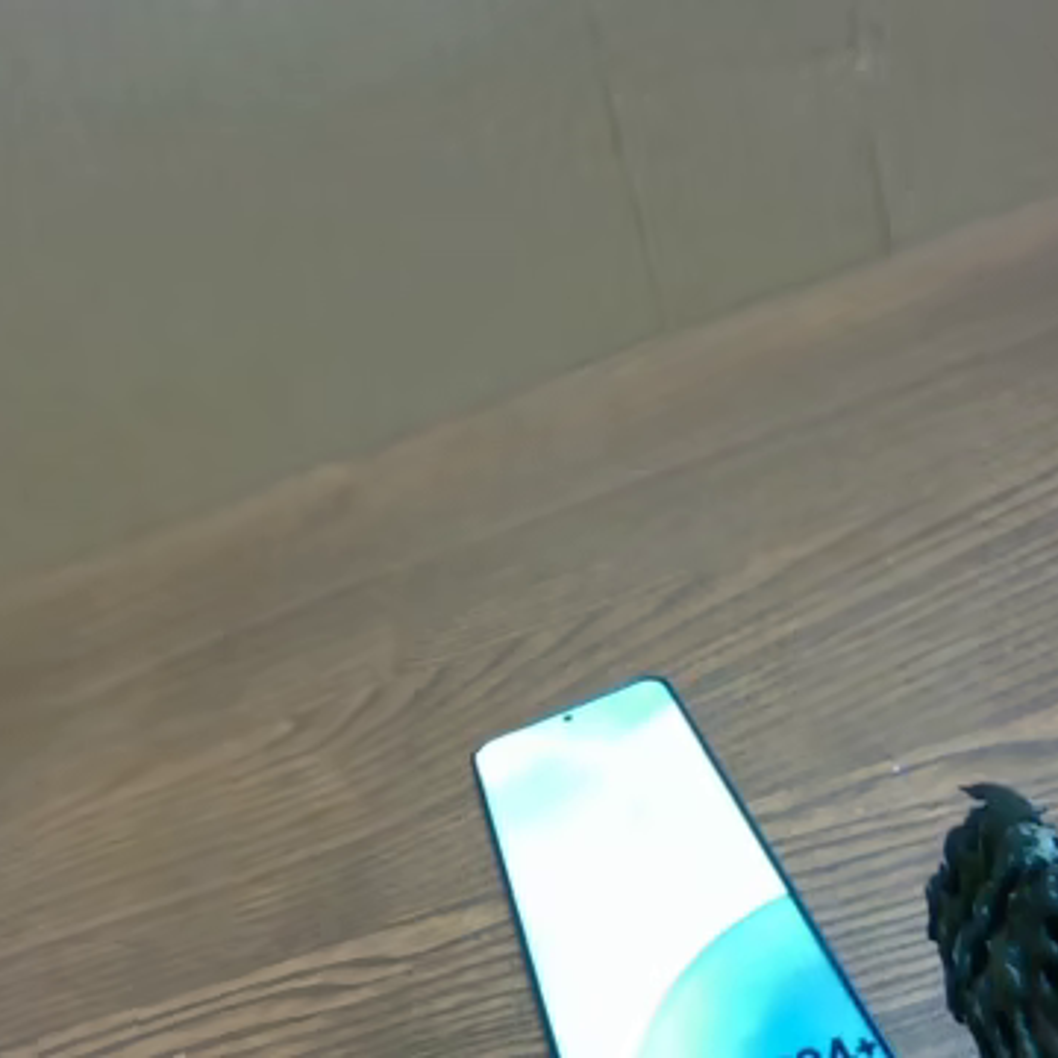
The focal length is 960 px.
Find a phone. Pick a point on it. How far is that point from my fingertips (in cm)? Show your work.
Where the fingertips would meet: pixel (413, 868), depth ≈ 9.5 cm
Phone: pixel (686, 968), depth ≈ 24.6 cm
Forward = object depth - fingertip depth = 24.6 - 9.5 = 15.1 cm
Right of the fingertips ≈ 6.9 cm
Down from the fingertips ≈ 8.0 cm
Straight-line distance = sqrt(forward^2 + right^2 + down^2) = sqrt(15.1^2 + 6.9^2 + 8.0^2) = 18.4 cm
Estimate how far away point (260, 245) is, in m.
0.572
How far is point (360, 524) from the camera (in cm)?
54.0
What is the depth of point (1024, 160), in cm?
58.1
